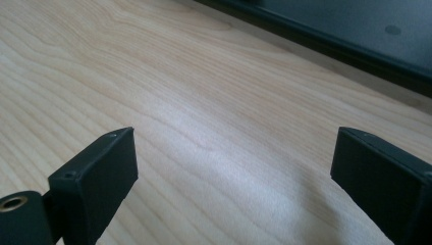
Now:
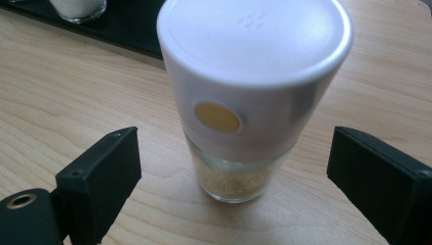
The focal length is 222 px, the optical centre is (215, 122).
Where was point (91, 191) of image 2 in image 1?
on the gripper
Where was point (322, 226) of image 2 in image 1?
out of view
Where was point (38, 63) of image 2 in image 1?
[165, 49]
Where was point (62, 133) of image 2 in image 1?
[223, 188]
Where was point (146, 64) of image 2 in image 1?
[341, 76]
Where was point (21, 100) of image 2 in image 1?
[147, 108]
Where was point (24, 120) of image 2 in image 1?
[156, 148]
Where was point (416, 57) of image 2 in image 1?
out of view
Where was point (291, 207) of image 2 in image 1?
out of view
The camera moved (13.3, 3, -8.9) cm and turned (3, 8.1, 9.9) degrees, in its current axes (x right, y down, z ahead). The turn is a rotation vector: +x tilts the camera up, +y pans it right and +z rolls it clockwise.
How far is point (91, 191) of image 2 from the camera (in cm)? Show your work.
Match in image 1: it moves with the camera, so can't triangulate
Depth ≈ 6.2 cm
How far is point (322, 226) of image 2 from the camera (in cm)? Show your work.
Match in image 1: out of view, so can't triangulate
Depth ≈ 15.3 cm
